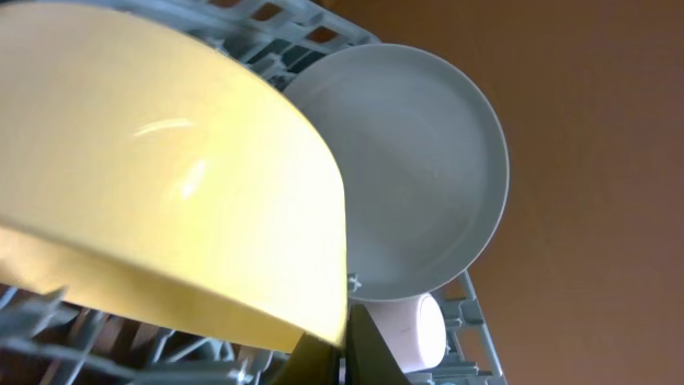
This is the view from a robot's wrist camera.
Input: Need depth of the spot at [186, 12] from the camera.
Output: 23.0cm.
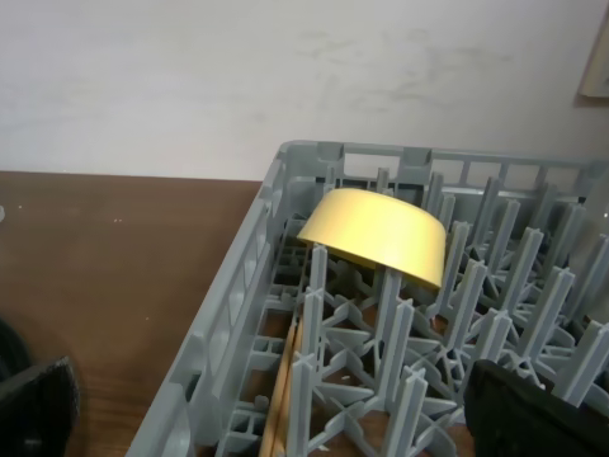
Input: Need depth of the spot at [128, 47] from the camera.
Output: 54.3cm.
